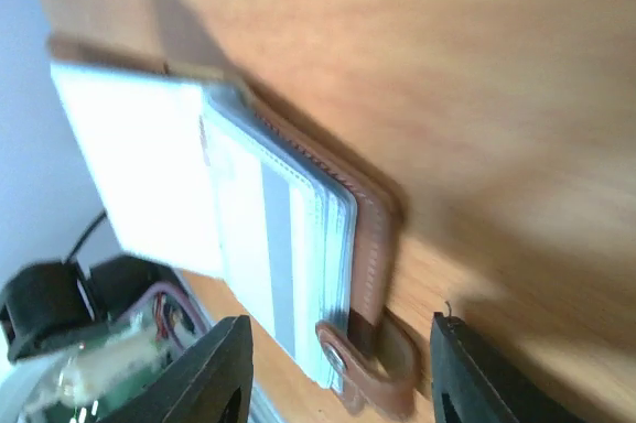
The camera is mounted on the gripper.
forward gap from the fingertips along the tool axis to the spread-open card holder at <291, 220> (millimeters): 30
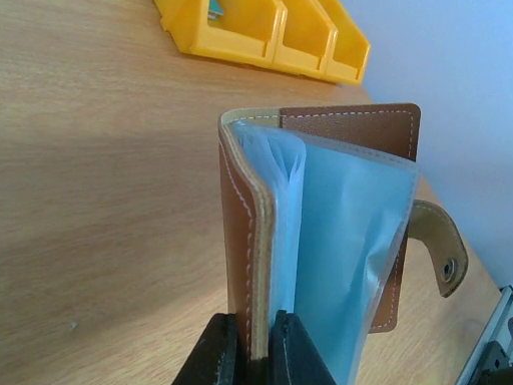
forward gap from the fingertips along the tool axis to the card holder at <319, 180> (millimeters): 42
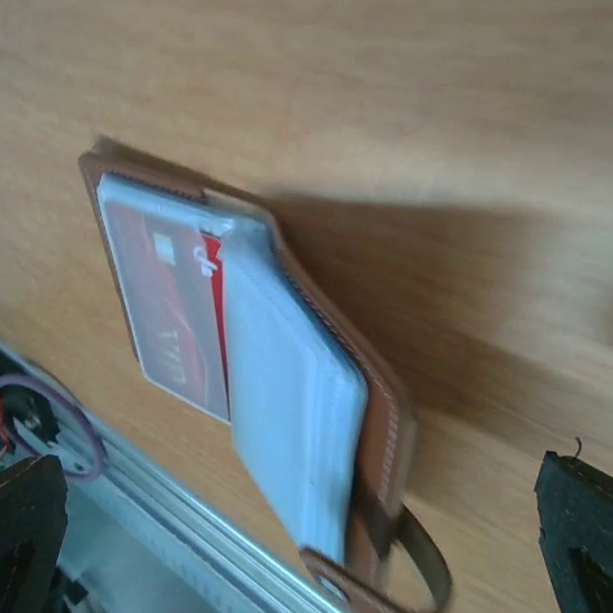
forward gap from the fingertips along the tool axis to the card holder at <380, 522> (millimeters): 14
